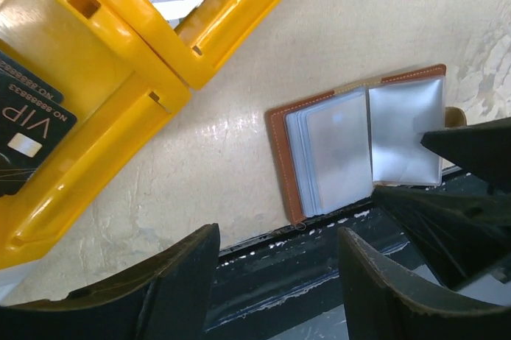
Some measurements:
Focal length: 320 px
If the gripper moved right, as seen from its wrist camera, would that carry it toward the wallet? yes
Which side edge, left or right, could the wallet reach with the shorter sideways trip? right
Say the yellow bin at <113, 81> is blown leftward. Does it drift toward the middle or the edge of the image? the edge
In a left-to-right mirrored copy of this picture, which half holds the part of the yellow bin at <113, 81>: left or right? right
